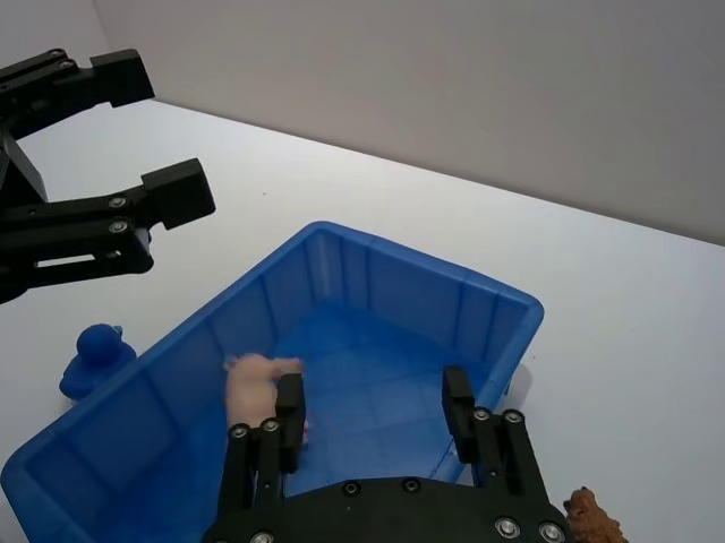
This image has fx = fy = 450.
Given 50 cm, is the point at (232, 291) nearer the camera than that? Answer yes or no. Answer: yes
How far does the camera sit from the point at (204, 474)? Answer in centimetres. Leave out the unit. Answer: 26.4
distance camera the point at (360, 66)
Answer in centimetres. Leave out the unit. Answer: 50.4
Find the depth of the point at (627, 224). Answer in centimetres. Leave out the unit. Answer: 43.2
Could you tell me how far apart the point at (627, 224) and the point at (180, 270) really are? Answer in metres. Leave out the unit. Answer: 0.431
